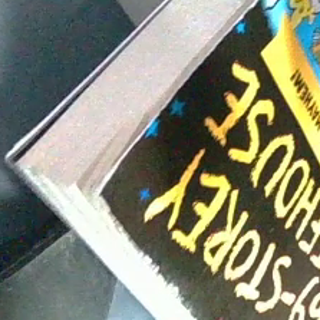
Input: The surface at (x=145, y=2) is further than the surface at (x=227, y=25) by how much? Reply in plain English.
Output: About 28 millimeters.
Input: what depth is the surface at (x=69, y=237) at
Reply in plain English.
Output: Close to 121 millimeters.
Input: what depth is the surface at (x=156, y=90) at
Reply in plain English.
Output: Looks like 99 millimeters.
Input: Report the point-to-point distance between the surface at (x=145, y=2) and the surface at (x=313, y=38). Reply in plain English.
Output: Close to 40 millimeters.
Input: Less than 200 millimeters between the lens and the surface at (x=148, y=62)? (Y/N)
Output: Y
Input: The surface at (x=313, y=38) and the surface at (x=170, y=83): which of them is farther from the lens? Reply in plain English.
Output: I think the surface at (x=313, y=38).
